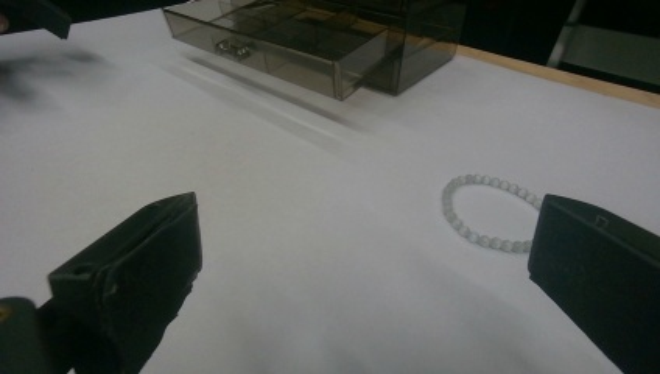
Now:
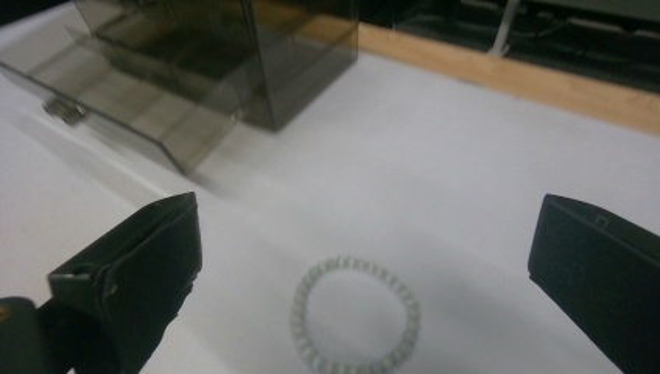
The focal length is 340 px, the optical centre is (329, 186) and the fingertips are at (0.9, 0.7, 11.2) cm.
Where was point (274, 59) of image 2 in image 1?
[413, 29]
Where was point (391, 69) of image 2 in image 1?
[486, 67]
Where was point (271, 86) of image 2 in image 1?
[405, 50]
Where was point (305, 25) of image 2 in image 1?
[434, 10]
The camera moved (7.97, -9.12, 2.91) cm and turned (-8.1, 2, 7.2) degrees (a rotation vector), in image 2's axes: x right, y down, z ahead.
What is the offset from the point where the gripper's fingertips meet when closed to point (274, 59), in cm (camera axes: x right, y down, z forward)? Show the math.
Match in image 1: (413, 29)
Lens distortion: small
With the camera's turn undone = (413, 29) rotated by (8.1, -2, -7.2) degrees = (382, -42)
Disparity in x = 382 - 274 = 108 px
Pixels from centre = 382 - 329 = 53 px
Depth = (focal length × move right - pixels from centre × move ahead) / disparity = (340 × 7.97 - 53 × 2.91) / 108 = (2709.8 - 154.23) / 108 = 2555.57 / 108 = 23.7 cm
Right of the camera = (x - centre x) × depth / focal length = (274 - 329) × 23.7 / 340 = -3.8 cm
Down from the camera = (y - centre y) × depth / focal length = (59 - 186) × 23.7 / 340 = -8.9 cm
From the fingertips = (right, down, depth) - fingertips = (-3.8, -8.9, 23.7) - (0.9, 0.7, 11.2) = (-4.7, -9.6, 12.5) cm
If I closed now, would that point be between the fingertips? no
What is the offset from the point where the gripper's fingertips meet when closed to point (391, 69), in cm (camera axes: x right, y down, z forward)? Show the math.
Match in image 1: (486, 67)
Lens distortion: small
With the camera's turn undone = (486, 67) rotated by (8.1, -2, -7.2) degrees = (462, -7)
Disparity in y = -7 - 69 = -76 px
Pixels from centre = -7 - 186 = -193 px
Depth = (focal length × move down - pixels from centre × move ahead) / disparity = (340 × (-9.12) - (-193) × 2.91) / (-76) = (-3100.8 - (-561.63)) / (-76) = -2539.17 / (-76) = 33.4 cm
Right of the camera = (x - centre x) × depth / focal length = (391 - 329) × 33.4 / 340 = 6.1 cm
Down from the camera = (y - centre y) × depth / focal length = (69 - 186) × 33.4 / 340 = -11.5 cm
From the fingertips = (right, down, depth) - fingertips = (6.1, -11.5, 33.4) - (0.9, 0.7, 11.2) = (5.2, -12.2, 22.2) cm
If I closed now, would that point be between the fingertips? no
